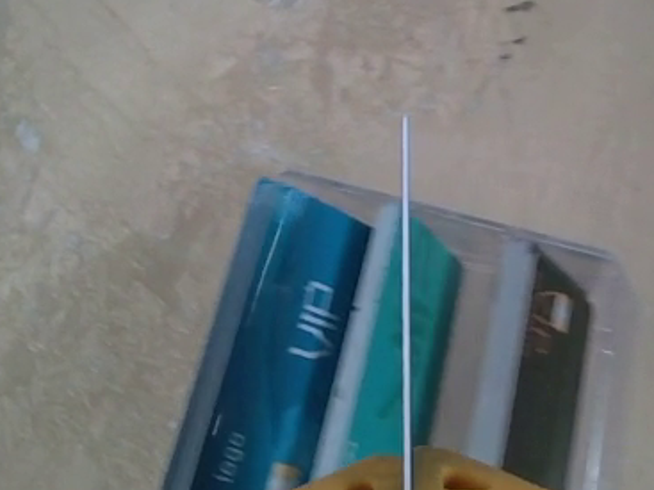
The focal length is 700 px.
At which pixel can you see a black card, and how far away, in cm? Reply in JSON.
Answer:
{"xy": [547, 375], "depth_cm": 20.0}

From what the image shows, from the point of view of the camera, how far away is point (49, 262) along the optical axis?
27.4cm

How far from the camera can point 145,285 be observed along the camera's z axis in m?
0.265

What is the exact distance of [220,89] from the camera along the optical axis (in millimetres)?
287

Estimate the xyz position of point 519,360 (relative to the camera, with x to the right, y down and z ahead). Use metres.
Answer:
(0.052, 0.031, 0.185)

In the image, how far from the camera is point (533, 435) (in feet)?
0.632

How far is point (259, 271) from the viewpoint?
0.186 m

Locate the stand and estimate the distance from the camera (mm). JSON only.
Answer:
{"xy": [592, 339], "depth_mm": 233}

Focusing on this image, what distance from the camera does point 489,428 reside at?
0.590ft

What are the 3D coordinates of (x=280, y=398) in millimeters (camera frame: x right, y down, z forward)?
(-12, 40, 183)

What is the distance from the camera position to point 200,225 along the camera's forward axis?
27.0cm

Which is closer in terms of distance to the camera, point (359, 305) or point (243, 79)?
point (359, 305)

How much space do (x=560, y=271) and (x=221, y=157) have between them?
138mm

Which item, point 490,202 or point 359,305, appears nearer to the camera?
point 359,305

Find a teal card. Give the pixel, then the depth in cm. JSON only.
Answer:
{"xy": [433, 321], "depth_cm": 21.2}

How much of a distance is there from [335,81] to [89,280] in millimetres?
122

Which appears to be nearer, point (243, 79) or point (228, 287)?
point (228, 287)

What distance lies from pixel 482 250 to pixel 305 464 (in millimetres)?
104

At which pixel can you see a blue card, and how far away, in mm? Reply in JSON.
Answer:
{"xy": [271, 339], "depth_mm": 185}

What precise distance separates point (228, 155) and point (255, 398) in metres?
0.123

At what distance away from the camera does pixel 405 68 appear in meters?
0.277
